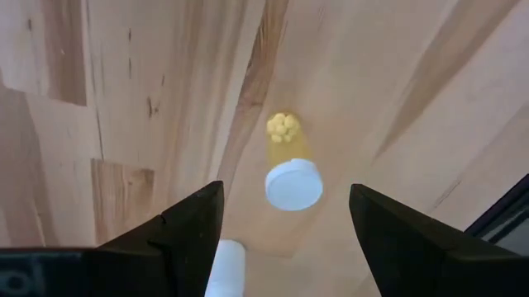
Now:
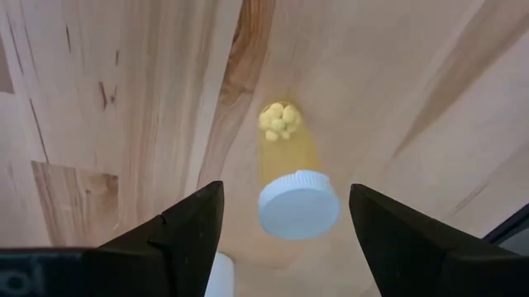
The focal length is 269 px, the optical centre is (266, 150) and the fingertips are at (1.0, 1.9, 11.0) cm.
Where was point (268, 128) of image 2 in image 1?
[273, 132]
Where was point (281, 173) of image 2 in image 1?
[282, 162]
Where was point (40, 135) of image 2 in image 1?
[100, 138]
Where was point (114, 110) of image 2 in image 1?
[157, 119]
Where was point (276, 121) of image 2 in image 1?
[280, 127]
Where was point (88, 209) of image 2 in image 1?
[129, 198]
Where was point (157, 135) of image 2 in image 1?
[188, 139]
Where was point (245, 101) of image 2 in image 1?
[256, 111]
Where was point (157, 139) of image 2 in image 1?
[188, 142]
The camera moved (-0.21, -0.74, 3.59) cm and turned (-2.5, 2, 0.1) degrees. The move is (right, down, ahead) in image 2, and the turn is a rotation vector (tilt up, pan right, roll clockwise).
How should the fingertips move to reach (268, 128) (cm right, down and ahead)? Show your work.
Same point in image 1: (273, 132)
Lens distortion: small
Corrected for the turn = (273, 132) rotated by (2.5, -2, -0.1) degrees = (264, 120)
Shift in y = 120 − 128 = -8 px, too small to triangulate
Depth ≈ 12.6 cm
Right of the camera = (x − centre x) × depth / focal length = (268 − 266) × 12.6 / 269 = 0.1 cm
Down from the camera = (y − centre y) × depth / focal length = (128 − 150) × 12.6 / 269 = -1.0 cm
From the fingertips = (right, down, depth) − fingertips = (0.1, -1.0, 12.6) − (1.0, 1.9, 11.0) = (-0.9, -2.9, 1.6) cm
Is that point where the fingertips would close? no
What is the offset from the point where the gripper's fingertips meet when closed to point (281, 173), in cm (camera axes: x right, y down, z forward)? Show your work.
Same point in image 1: (282, 162)
Lens distortion: small
Corrected for the turn = (282, 162) rotated by (2.5, -2, -0.1) degrees = (273, 150)
Shift in y = 150 − 173 = -23 px
Pixels from centre = 150 − 150 = 0 px
Depth = (focal length × move down − pixels from centre × move ahead) / shift = (269 × (-0.74) − 0 × 3.59) / (-23) = (-199.06 − 0) / (-23) = -199.06 / (-23) = 8.7 cm
Right of the camera = (x − centre x) × depth / focal length = (281 − 266) × 8.7 / 269 = 0.5 cm
Down from the camera = (y − centre y) × depth / focal length = (173 − 150) × 8.7 / 269 = 0.7 cm
From the fingertips = (right, down, depth) − fingertips = (0.5, 0.7, 8.7) − (1.0, 1.9, 11.0) = (-0.5, -1.2, -2.3) cm
Is that point where the fingertips would close? no
